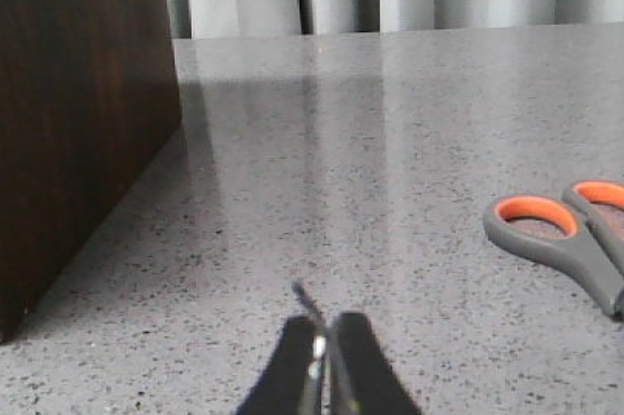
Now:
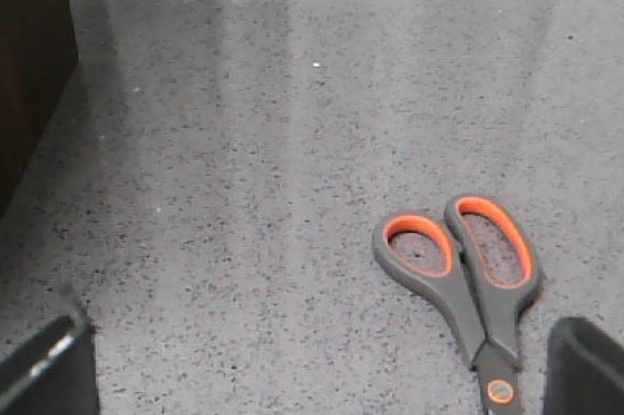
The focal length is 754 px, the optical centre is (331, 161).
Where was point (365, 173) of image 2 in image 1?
[470, 180]
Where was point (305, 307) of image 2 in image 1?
[413, 276]
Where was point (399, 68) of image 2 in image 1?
[498, 111]
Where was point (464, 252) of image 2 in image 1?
[590, 221]
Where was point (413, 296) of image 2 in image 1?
[535, 266]
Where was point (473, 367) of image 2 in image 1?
[616, 314]
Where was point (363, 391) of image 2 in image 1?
[487, 339]
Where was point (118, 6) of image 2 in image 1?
[220, 89]
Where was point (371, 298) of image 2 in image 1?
[487, 268]
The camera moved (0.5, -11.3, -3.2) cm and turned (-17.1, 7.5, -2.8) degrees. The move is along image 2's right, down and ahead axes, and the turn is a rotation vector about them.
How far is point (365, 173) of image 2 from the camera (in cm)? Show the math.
Match in image 1: (470, 180)
Lens distortion: small
Without the rotation = (470, 180) rotated by (17.1, -7.5, 2.8) degrees = (377, -44)
Parallax in y = -44 - 173 = -217 px
Pixels from centre = -44 - 161 = -205 px
Depth = (focal length * move down - pixels from centre * move ahead) / parallax = (754 * (-11.3) - (-205) * (-3.2)) / (-217) = (-8520.2 - 656) / (-217) = -9176.2 / (-217) = 42.3 cm
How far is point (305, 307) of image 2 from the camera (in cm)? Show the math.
Match in image 1: (413, 276)
Lens distortion: small
Without the rotation = (413, 276) rotated by (17.1, -7.5, 2.8) degrees = (313, 50)
Parallax in y = 50 - 307 = -257 px
Pixels from centre = 50 - 161 = -111 px
Depth = (focal length * move down - pixels from centre * move ahead) / parallax = (754 * (-11.3) - (-111) * (-3.2)) / (-257) = (-8520.2 - 355.2) / (-257) = -8875.4 / (-257) = 34.5 cm
